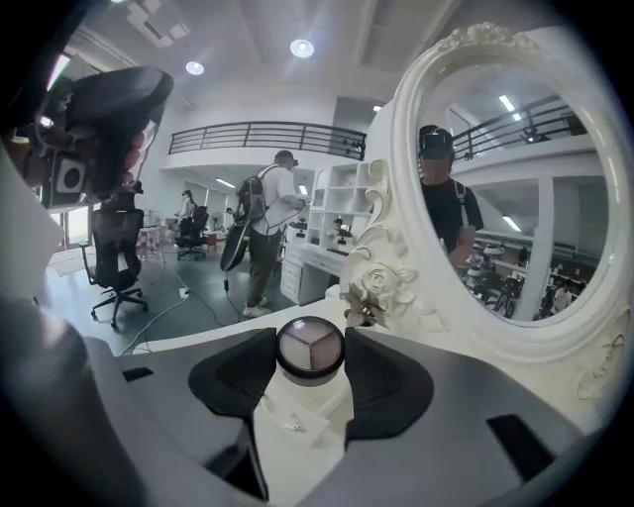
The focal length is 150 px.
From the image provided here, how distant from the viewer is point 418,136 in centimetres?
21.4

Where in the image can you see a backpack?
[256,201]

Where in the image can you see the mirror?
(514, 178)

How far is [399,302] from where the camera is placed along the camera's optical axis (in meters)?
0.24

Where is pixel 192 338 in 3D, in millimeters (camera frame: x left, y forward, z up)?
(267, 246, -190)

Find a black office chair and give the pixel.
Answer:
(117,248)

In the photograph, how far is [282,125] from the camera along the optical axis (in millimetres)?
3006

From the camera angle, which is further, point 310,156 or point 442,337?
point 310,156

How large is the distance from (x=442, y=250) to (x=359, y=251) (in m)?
0.15

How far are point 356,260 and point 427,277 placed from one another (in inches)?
5.37

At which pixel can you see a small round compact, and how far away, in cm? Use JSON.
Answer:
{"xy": [309, 345], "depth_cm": 9.7}

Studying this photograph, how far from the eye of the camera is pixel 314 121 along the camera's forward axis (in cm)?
302.2

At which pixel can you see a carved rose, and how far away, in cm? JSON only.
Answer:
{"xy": [372, 281], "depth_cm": 25.6}

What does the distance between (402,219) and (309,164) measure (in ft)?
11.50

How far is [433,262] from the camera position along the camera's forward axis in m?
0.21

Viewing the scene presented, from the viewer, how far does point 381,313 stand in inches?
8.02

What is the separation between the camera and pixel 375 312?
20.4 cm

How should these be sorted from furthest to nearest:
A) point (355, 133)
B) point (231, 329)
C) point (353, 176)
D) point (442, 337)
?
point (355, 133)
point (353, 176)
point (231, 329)
point (442, 337)

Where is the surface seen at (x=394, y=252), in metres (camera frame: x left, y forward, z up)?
(-0.143, 0.249, -0.001)

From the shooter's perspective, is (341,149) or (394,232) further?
(341,149)

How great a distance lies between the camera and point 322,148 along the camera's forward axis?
319.7 centimetres

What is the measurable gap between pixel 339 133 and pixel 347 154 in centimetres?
59.2
